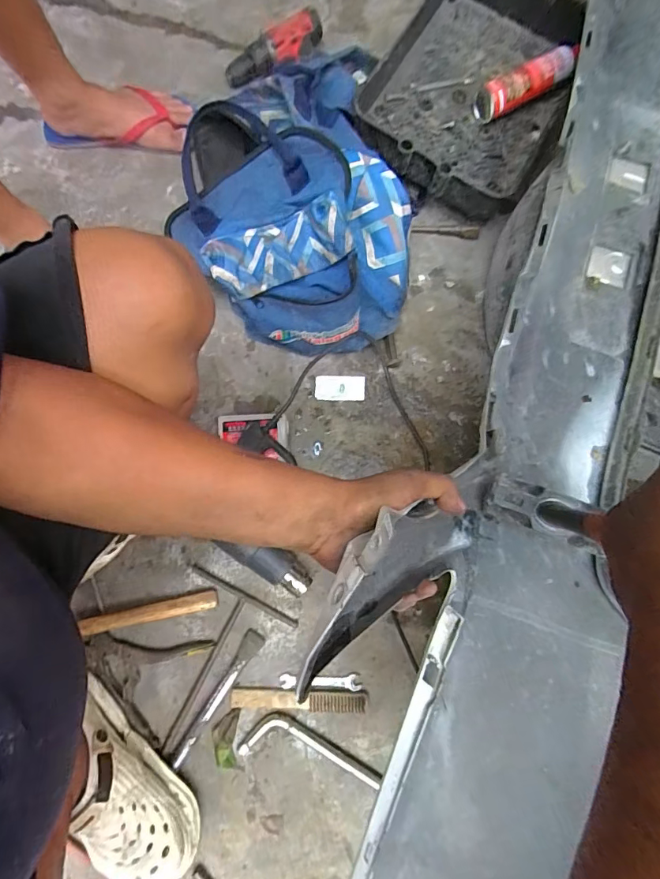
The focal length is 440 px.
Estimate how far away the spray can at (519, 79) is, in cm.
73.9
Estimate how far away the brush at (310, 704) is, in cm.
63.9
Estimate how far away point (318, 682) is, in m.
0.648
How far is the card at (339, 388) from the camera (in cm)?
73.0
